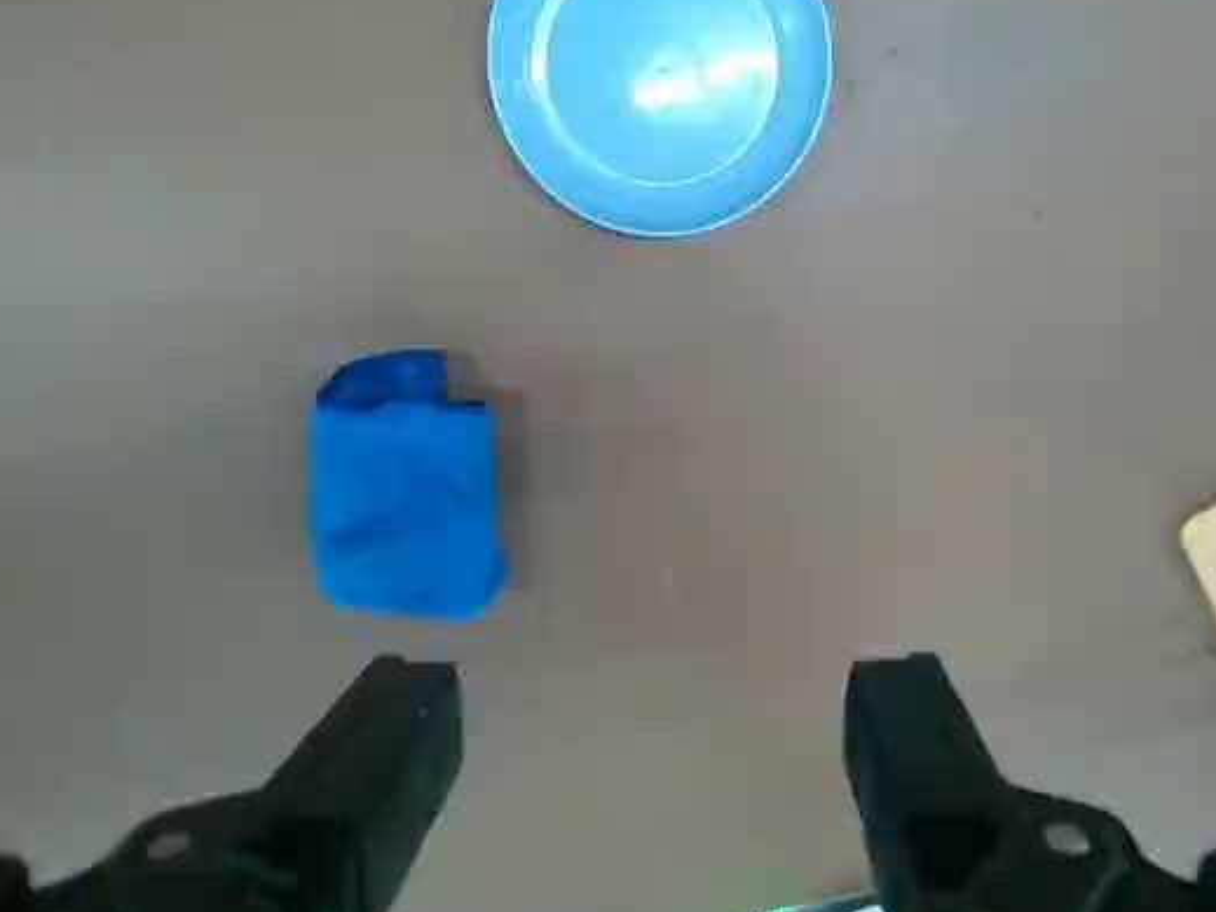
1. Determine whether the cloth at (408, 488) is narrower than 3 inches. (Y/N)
N
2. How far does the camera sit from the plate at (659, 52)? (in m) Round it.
0.53 metres
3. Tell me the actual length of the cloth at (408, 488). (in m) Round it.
0.17 metres
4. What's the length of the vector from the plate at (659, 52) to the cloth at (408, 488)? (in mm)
306 millimetres
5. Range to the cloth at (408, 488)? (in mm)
562 millimetres
